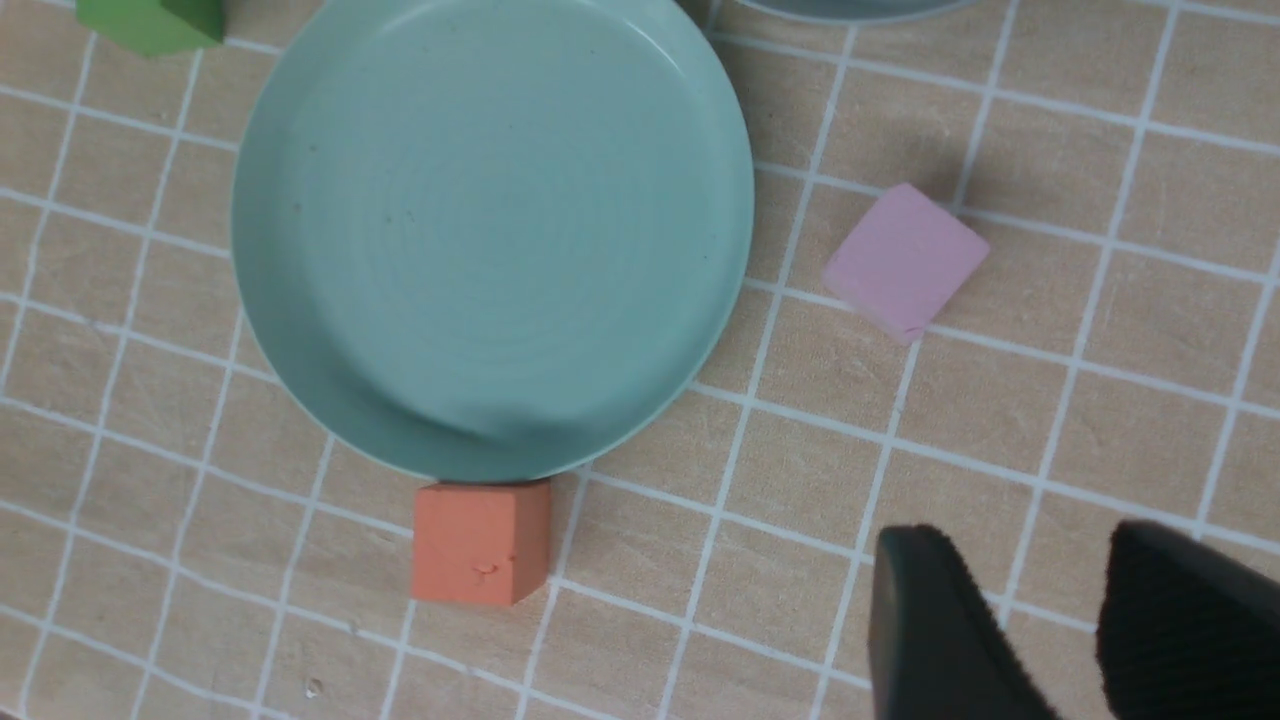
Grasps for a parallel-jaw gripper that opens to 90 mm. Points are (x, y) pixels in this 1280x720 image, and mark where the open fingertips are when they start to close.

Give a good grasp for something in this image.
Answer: [[828, 215], [968, 328]]

